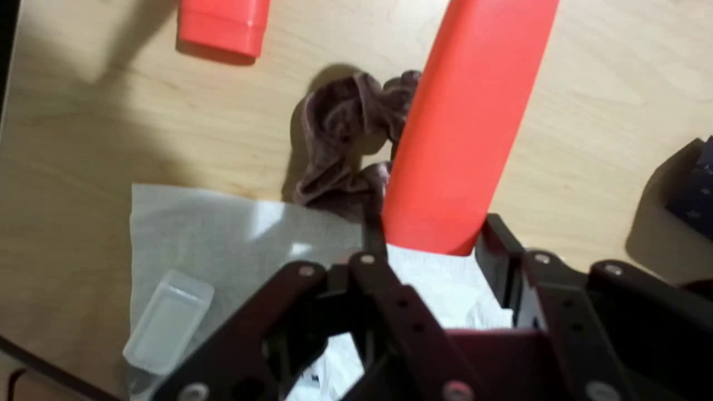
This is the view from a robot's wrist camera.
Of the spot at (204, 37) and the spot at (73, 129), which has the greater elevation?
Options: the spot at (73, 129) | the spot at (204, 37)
the spot at (204, 37)
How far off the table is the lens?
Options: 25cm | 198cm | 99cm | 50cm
25cm
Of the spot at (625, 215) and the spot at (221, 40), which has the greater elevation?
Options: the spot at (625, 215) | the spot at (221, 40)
the spot at (221, 40)
